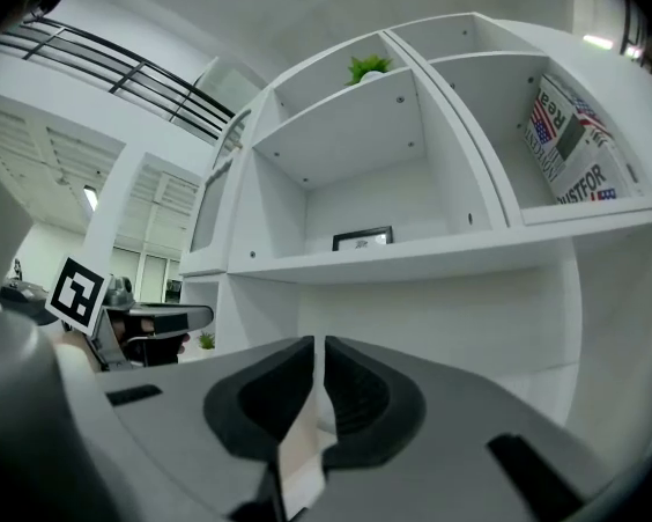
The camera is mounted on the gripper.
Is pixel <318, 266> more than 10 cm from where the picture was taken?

yep

